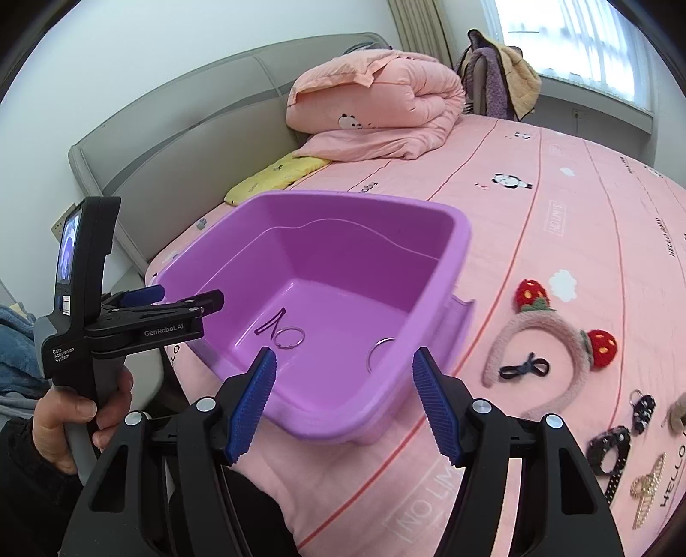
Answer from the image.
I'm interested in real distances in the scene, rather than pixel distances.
I want to know how far pixel 525,234 is from pixel 296,86.

~1004 millimeters

How far does the camera sit from pixel 563,251?

~386 millimeters

how much deeper in the frame is pixel 362,354 than pixel 525,400

~120 millimeters

how far apart pixel 362,354 and pixel 192,244

~307 millimeters

Distance from pixel 525,400 to pixel 266,227?

~481 millimeters

Let me know whether pixel 192,244 is farther from the camera than 800 millimeters. True or false?

false

What is the depth value of pixel 296,86?

~829 millimeters

In this picture, how far from the camera is pixel 525,234?

~443 millimeters

